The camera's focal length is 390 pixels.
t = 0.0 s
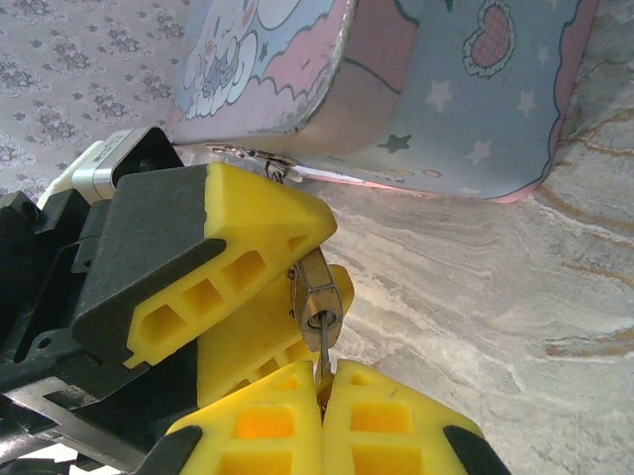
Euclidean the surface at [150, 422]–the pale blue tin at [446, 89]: 12.2 cm
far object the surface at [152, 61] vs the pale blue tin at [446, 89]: the surface at [152, 61]
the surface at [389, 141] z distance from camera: 8.1 cm
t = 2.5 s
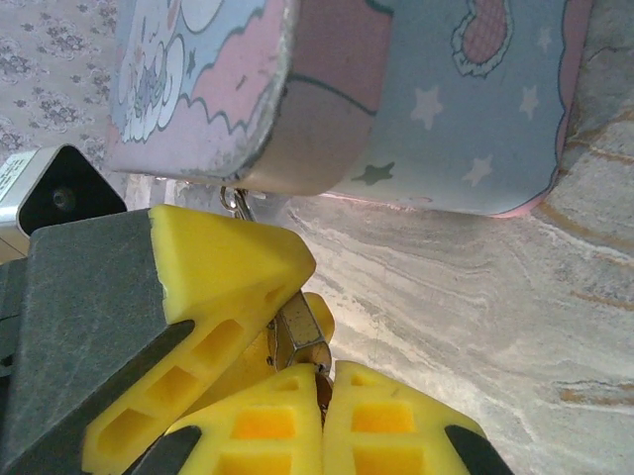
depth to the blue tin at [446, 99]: 6.1 cm
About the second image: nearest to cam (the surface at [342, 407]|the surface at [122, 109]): the surface at [342, 407]
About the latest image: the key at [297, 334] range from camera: 9.0 cm
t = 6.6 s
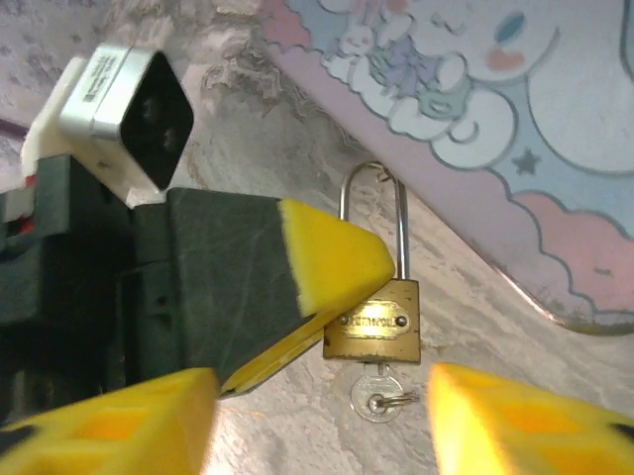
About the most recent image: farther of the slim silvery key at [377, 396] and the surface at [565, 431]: the slim silvery key at [377, 396]
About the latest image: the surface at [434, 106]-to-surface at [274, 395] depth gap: 10.6 cm
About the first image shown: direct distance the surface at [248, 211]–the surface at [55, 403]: 6.4 cm
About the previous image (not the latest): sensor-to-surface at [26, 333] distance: 7.5 cm
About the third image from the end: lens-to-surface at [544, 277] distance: 10.2 cm
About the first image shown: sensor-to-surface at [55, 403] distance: 9.1 cm
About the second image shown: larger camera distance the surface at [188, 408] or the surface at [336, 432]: the surface at [188, 408]
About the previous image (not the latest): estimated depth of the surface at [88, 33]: 61.7 cm
